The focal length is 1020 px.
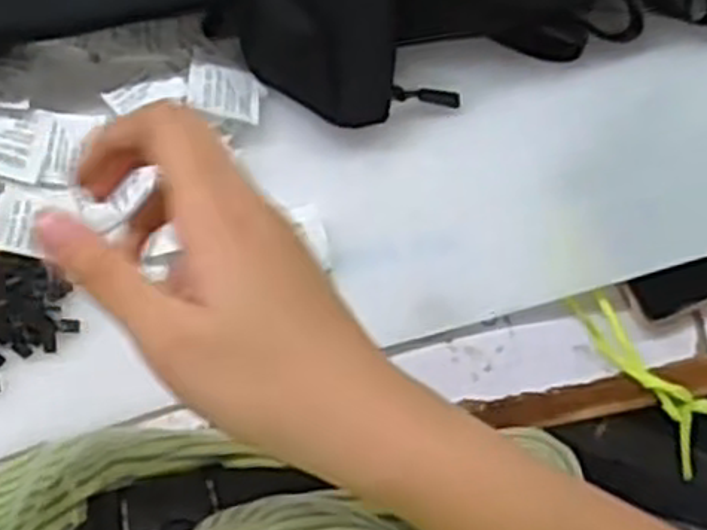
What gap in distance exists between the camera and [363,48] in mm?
528

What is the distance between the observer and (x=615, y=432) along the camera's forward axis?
73.6cm

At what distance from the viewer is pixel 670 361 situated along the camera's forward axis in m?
0.589

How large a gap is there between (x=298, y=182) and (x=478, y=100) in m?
0.110

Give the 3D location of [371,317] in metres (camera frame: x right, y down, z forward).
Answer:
(0.006, 0.028, 0.557)

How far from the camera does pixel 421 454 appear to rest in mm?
325

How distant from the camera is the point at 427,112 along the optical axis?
0.576m

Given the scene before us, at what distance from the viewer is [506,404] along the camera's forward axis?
0.574m

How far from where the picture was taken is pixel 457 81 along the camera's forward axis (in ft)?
1.897

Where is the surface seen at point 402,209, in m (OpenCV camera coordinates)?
(0.024, -0.031, 0.571)

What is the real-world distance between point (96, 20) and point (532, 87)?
241 millimetres

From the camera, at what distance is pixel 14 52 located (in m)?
0.533

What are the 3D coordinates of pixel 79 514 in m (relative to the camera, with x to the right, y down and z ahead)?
(-0.113, 0.102, 0.407)

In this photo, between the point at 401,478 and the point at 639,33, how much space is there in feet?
1.124

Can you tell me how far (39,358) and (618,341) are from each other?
1.016ft

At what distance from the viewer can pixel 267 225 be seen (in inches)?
12.84
